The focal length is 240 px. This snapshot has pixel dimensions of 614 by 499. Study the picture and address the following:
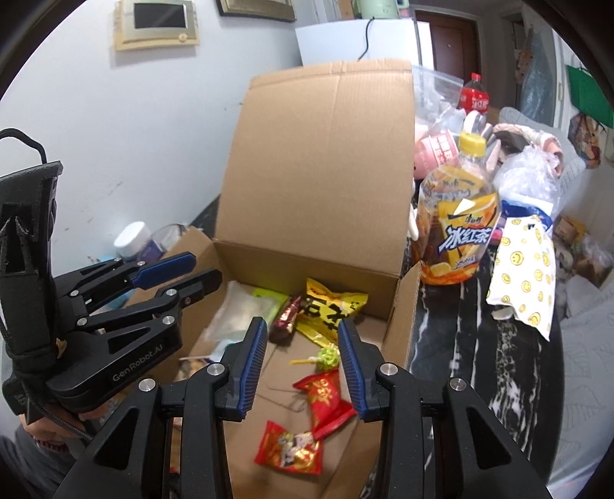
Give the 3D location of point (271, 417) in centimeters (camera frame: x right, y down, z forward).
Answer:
(-3.3, 16.9, 21.6)

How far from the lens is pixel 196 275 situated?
0.501ft

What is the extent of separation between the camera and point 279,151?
25.0cm

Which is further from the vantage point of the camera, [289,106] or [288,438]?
[289,106]

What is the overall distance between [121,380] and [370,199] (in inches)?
9.15

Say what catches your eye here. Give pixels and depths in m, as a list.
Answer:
- iced tea bottle [458, 226]: 0.207 m
- open brown cardboard box [318, 161]: 0.232 m
- crinkled yellow snack bag [330, 307]: 0.249 m

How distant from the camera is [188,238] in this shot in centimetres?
27.3

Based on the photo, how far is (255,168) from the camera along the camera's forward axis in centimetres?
26.5

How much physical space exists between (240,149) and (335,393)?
0.300m

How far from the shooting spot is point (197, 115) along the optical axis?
0.464 metres

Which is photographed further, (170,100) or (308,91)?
(170,100)

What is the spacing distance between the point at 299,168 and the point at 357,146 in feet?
0.219

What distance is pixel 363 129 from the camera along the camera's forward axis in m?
0.210

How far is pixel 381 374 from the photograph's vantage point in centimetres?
7.4

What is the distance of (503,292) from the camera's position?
223 millimetres

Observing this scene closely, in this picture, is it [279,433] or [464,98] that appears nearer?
[279,433]

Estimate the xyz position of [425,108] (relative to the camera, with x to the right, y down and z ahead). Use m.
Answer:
(0.266, -0.332, 0.379)

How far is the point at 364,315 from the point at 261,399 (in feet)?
0.525
